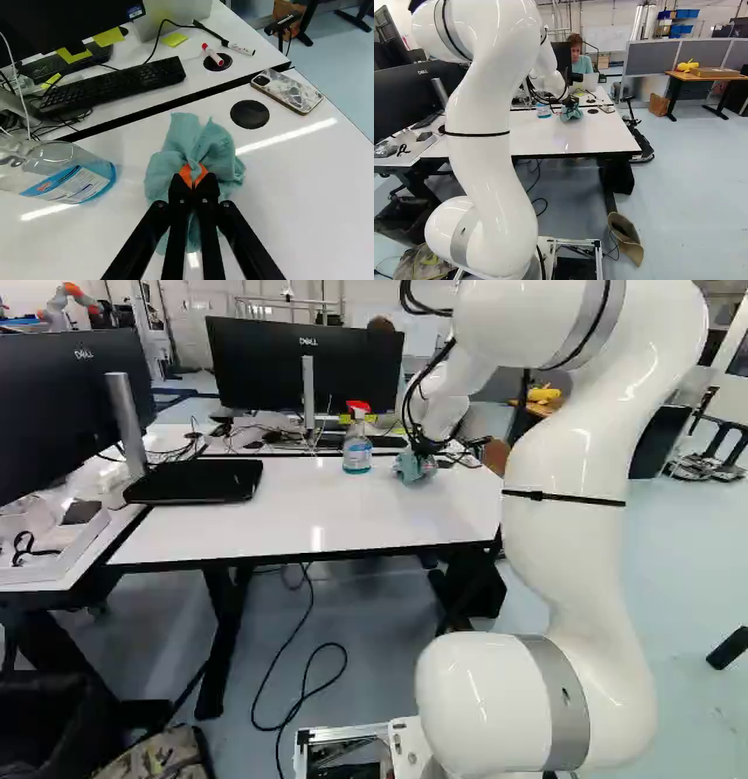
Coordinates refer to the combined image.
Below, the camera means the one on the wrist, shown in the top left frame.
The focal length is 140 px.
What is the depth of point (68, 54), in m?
0.365
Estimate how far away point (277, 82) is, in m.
0.364
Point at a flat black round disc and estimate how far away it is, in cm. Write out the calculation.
Position in the image: (249, 114)
Opposite edges: (230, 114), (269, 114)
Apparent size = 269 - 230 = 39 px
Real size ≈ 9.1 cm
Depth = focal length × real size / apparent size = 140 × 9.1 / 39 = 32.7 cm
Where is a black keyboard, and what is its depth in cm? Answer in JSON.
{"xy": [117, 84], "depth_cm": 40.6}
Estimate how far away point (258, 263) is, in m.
0.081
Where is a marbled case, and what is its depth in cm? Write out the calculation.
Position in the image: (292, 94)
Opposite edges: (260, 74), (315, 106)
Apparent size = √((315 - 260)² + (106 - 74)²) = 64 px
Real size ≈ 15.7 cm
Depth = focal length × real size / apparent size = 140 × 15.7 / 64 = 34.3 cm
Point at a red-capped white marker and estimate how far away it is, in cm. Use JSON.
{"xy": [213, 54], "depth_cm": 43.0}
